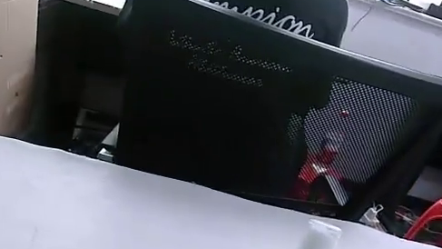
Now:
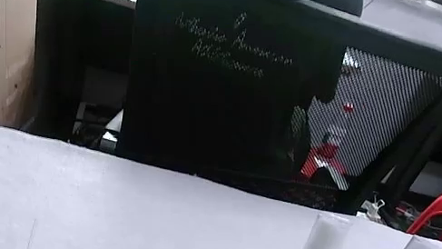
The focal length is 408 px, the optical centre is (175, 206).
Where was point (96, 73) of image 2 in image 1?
[96, 83]
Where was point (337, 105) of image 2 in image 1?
[334, 111]
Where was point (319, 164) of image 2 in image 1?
[318, 170]
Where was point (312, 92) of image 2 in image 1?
[308, 101]
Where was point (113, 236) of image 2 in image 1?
[113, 242]
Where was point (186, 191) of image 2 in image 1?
[184, 198]
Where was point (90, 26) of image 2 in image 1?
[90, 37]
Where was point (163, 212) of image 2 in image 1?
[162, 218]
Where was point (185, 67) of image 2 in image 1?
[183, 77]
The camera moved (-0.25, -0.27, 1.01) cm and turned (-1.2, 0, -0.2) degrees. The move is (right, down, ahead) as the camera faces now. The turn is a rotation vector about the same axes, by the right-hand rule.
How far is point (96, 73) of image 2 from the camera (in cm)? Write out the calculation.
Match in image 1: (96, 83)
Lens distortion: small
With the camera's turn undone = (96, 83) rotated by (1.2, 0, 0.2) degrees = (96, 73)
Parallax in x = 96 − 96 = 0 px, too small to triangulate
Estimated depth ≈ 211.6 cm
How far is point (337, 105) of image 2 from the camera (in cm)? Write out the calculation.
Match in image 1: (334, 111)
Lens distortion: small
With the camera's turn undone = (334, 111) rotated by (1.2, 0, 0.2) degrees = (335, 103)
Parallax in x = 335 − 337 = -2 px, too small to triangulate
Estimated depth ≈ 73.5 cm
